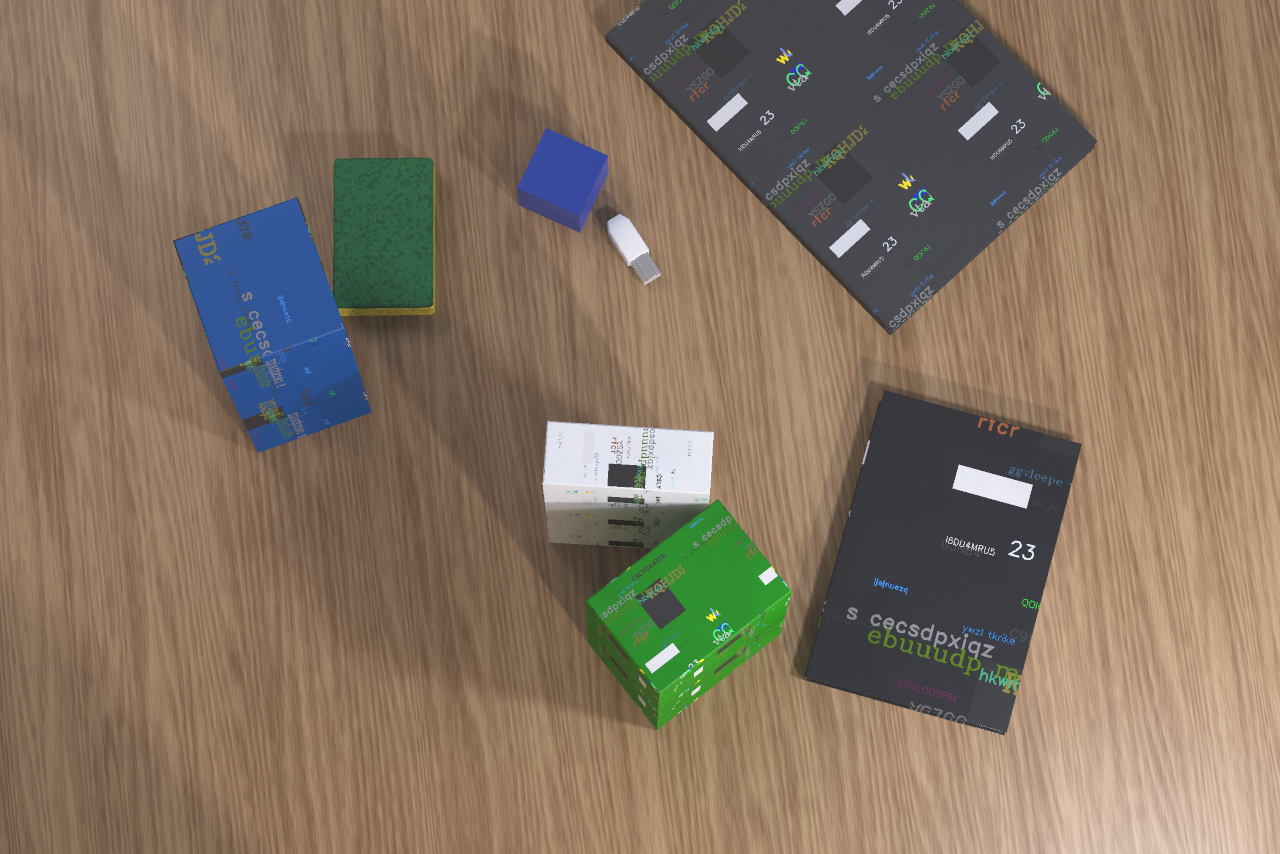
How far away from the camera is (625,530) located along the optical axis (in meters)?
2.157

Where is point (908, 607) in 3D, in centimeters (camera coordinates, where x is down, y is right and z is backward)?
(10.4, 15.4, -219.1)

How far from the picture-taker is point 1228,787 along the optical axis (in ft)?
7.170

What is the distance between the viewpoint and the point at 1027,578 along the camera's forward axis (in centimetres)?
219.5

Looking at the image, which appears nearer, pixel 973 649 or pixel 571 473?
pixel 571 473

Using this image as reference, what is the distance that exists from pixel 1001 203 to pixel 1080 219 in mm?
50

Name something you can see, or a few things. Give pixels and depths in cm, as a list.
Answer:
- box (623, 482): 203.2 cm
- sponge (384, 236): 222.3 cm

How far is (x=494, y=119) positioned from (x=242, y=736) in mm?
395

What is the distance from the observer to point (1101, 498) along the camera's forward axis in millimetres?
2219

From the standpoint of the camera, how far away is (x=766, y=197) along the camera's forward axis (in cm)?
224.1

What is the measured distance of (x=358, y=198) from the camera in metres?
2.227

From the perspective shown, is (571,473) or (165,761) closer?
(571,473)

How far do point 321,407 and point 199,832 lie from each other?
0.831ft

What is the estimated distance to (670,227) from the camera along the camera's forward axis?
2.251 m

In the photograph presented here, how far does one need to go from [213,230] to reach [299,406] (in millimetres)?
158

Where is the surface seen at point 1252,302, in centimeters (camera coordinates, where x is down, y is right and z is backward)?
(-7.3, 36.1, -224.3)

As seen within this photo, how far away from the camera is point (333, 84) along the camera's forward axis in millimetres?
2268
